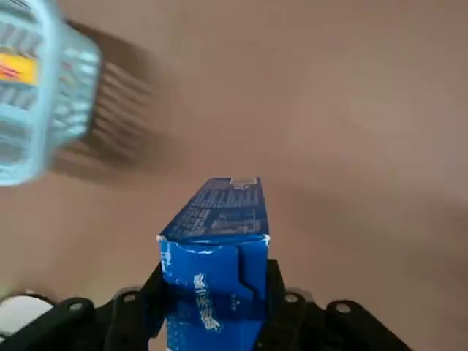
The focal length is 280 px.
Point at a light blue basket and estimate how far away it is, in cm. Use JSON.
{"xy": [46, 116], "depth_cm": 32.4}
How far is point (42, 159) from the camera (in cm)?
34.5
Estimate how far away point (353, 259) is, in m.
0.579
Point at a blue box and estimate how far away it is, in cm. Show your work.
Location: (213, 244)
Edges: (161, 265), (266, 264)
Apparent span = √((266 − 161)² + (265 − 264)²) = 105 px
True span ≈ 4.6 cm
Depth = focal length × true span / apparent span = 280 × 4.6 / 105 = 12.3 cm
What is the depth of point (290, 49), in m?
0.463
